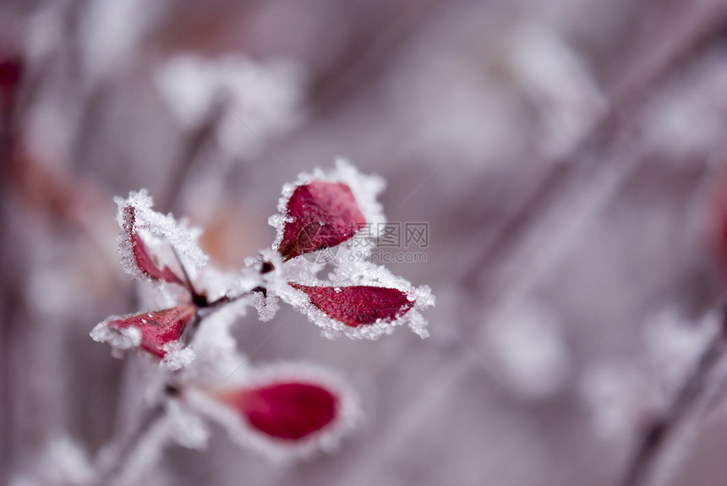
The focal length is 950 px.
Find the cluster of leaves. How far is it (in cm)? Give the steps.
Position in the image: (261, 285)
Endpoints: (117, 353), (426, 287)
Apparent span = sqrt((426 - 117)^2 + (353 - 287)^2) = 316 px
Real span: about 4.0 cm
Distance = focal length * real span / apparent span = 950 * 4.0 / 316 = 12.0 cm
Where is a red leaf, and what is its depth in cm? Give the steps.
Position in the image: (358, 303)
Endpoints: (291, 286), (411, 308)
Apparent span = sqrt((411 - 291)^2 + (308 - 286)^2) = 122 px
Real span: about 1.5 cm
Distance = focal length * real span / apparent span = 950 * 1.5 / 122 = 11.7 cm
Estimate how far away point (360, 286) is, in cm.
11.7
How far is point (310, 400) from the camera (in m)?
0.148
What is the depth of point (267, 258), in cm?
11.8
